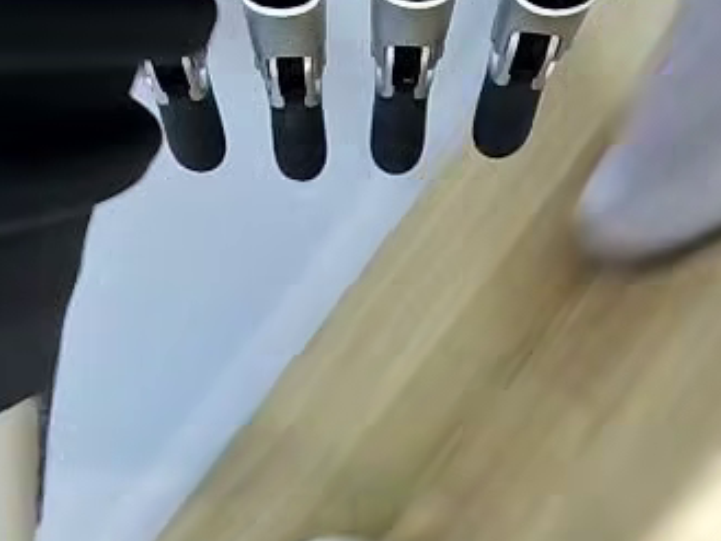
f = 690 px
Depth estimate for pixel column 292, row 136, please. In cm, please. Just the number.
16.5

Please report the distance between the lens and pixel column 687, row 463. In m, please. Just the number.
0.157

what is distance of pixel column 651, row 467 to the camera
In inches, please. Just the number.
6.5

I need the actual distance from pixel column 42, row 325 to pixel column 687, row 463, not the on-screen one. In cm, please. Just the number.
14.4

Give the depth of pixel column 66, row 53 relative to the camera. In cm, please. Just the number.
5.2

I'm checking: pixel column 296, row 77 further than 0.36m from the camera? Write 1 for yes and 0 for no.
0

